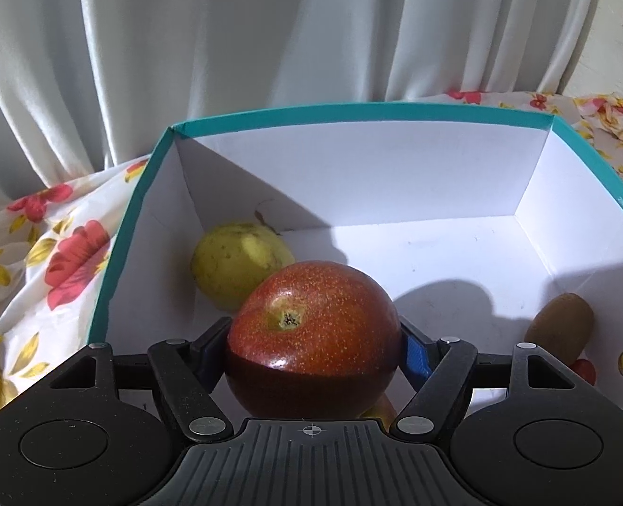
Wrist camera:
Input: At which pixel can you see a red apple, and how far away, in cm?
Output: (310, 327), 10 cm
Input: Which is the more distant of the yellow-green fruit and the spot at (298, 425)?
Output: yellow-green fruit
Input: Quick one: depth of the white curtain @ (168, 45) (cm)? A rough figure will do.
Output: 27
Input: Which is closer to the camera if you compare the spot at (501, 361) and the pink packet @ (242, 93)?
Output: no pink packet visible
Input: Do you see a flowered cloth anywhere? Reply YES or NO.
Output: YES
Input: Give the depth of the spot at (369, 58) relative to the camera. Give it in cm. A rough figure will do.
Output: 37
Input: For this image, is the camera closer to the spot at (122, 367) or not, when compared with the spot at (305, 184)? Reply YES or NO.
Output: YES
